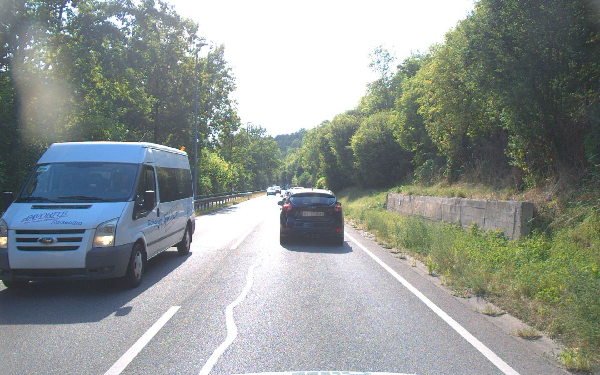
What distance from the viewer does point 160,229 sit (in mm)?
9602

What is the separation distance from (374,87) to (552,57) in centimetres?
3384

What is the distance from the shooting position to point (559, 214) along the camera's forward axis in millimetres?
10178

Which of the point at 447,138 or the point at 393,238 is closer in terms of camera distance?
the point at 393,238

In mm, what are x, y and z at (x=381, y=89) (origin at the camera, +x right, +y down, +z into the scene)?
(7007, -8323, 46410)

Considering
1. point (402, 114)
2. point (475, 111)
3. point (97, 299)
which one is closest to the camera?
point (97, 299)

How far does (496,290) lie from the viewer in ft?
23.2

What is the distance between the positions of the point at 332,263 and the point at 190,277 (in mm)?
2929

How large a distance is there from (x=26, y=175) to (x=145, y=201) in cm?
983

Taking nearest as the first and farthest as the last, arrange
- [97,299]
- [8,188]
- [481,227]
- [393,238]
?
1. [97,299]
2. [481,227]
3. [393,238]
4. [8,188]

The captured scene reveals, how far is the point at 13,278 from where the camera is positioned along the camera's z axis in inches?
333

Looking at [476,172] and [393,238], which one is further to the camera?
[476,172]

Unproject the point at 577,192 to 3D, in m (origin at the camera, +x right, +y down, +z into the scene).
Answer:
(5.81, 0.16, 10.76)

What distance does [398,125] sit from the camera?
3100 centimetres

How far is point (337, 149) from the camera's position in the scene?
48.4m

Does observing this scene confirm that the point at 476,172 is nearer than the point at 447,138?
Yes

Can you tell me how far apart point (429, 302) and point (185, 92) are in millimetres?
32851

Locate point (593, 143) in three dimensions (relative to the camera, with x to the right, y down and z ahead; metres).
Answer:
(6.22, -0.84, 10.87)

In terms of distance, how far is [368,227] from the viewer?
1881cm

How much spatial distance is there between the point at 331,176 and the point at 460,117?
37.3 metres

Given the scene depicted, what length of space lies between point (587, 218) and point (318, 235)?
639cm

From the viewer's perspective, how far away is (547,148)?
13290 mm

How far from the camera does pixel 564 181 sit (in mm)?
11864
